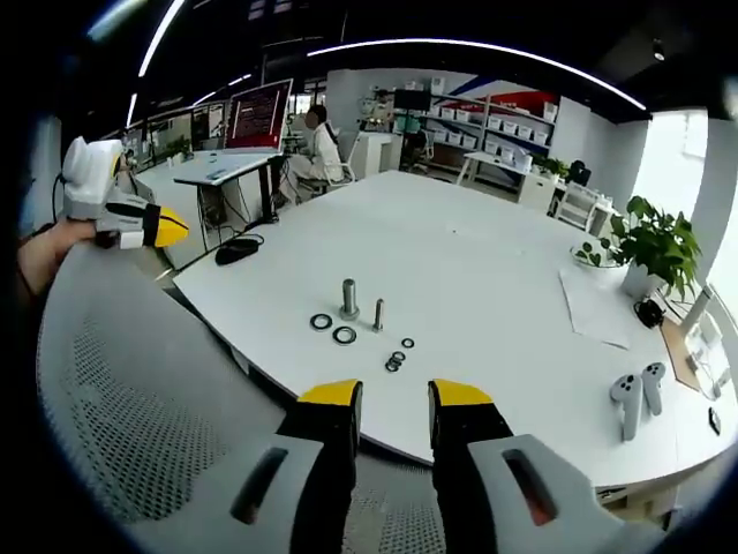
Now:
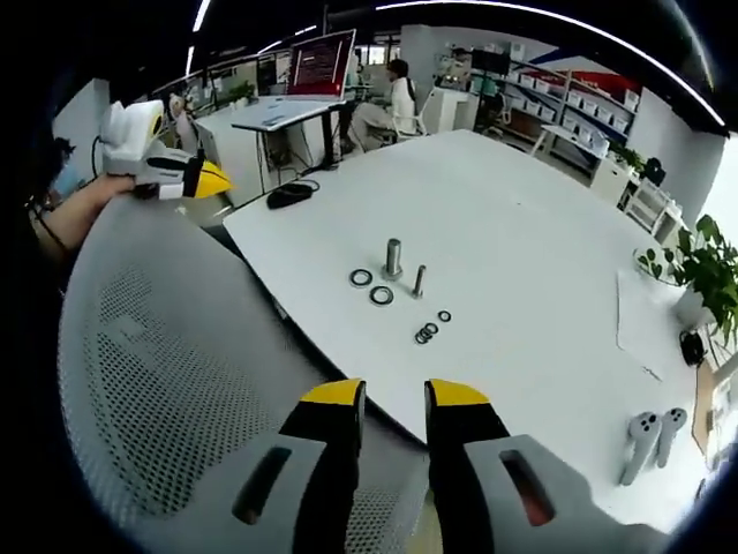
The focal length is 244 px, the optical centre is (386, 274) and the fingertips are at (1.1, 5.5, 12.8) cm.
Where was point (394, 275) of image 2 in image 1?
[353, 314]
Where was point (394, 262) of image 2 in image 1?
[351, 302]
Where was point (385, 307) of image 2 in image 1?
[350, 345]
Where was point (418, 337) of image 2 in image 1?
[388, 366]
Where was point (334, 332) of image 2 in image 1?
[306, 376]
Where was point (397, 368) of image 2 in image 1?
[374, 397]
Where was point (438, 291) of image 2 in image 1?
[397, 323]
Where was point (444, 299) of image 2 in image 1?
[404, 328]
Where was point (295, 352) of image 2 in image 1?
[264, 403]
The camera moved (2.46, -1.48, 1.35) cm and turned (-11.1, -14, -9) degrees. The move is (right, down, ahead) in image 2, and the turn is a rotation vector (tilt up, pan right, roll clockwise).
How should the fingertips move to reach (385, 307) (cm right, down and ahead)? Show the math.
Same point in image 1: (350, 345)
Lens distortion: too large to triangulate
Depth ≈ 34.5 cm
Right of the camera = (x − centre x) × depth / focal length = (385 − 386) × 34.5 / 244 = -0.1 cm
Down from the camera = (y − centre y) × depth / focal length = (307 − 274) × 34.5 / 244 = 4.7 cm
From the fingertips = (right, down, depth) − fingertips = (-0.1, 4.7, 34.5) − (1.1, 5.5, 12.8) = (-1.2, -0.8, 21.7) cm
If I closed now, would that point be between the fingertips? no
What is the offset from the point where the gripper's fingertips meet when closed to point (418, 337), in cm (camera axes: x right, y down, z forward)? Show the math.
Same point in image 1: (388, 366)
Lens distortion: too large to triangulate
Depth ≈ 31.4 cm
Right of the camera ≈ 4.2 cm
Down from the camera ≈ 8.3 cm
From the fingertips = (right, down, depth) − fingertips = (4.2, 8.3, 31.4) − (1.1, 5.5, 12.8) = (3.1, 2.8, 18.6) cm
If I closed now, would that point be between the fingertips? no
